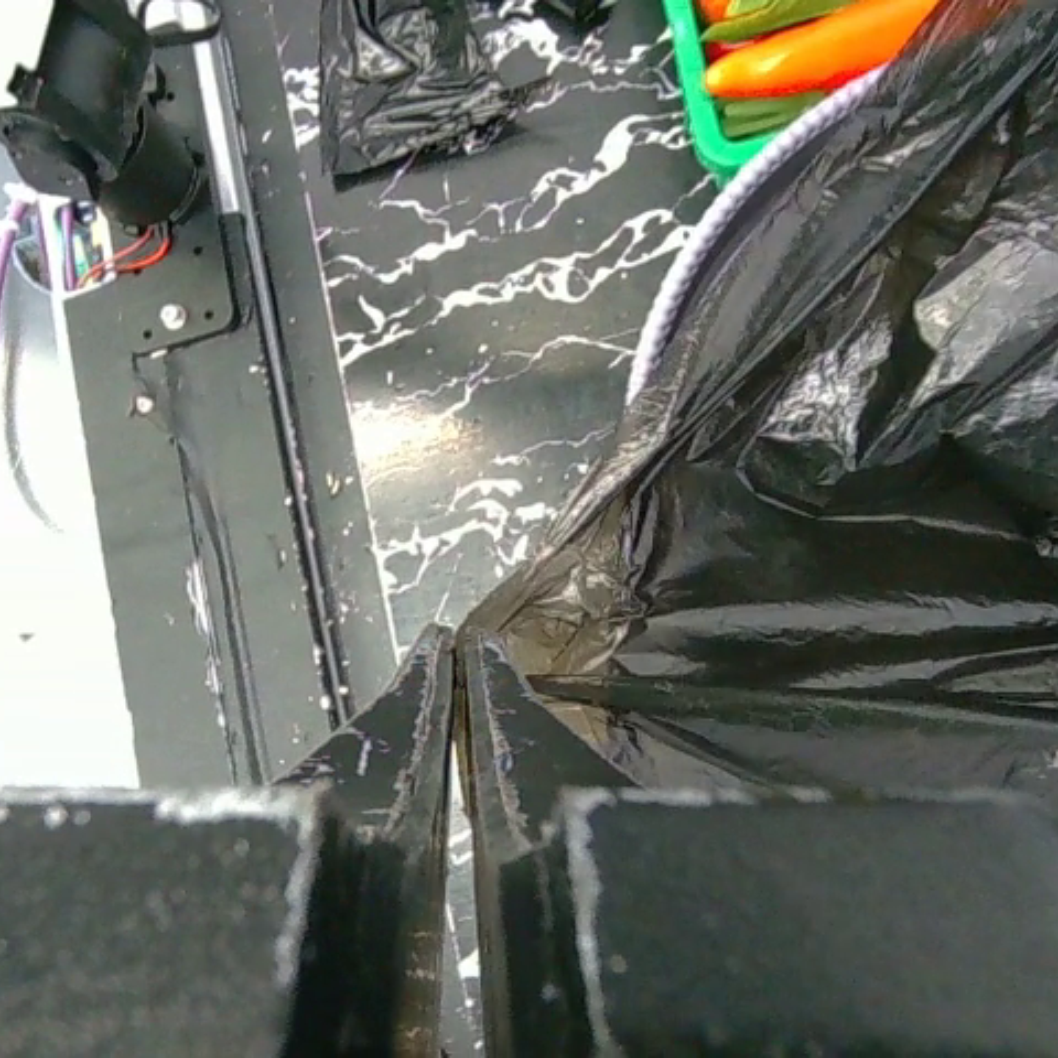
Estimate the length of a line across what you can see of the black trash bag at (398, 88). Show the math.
Real size: about 12.4 cm
Endpoints: (322, 88), (532, 88)
Size in the image = 532 - 322 = 210 px
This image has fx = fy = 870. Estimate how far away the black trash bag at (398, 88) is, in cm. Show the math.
Distance from the camera = focal length * real size / size in the image = 870 * 12.4 / 210 = 51.4 cm
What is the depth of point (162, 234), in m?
0.502
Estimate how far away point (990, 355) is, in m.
0.236
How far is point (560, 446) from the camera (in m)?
0.458
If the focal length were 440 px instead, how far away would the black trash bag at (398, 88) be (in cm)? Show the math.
Distance from the camera = focal length * real size / size in the image = 440 * 12.4 / 210 = 26.0 cm
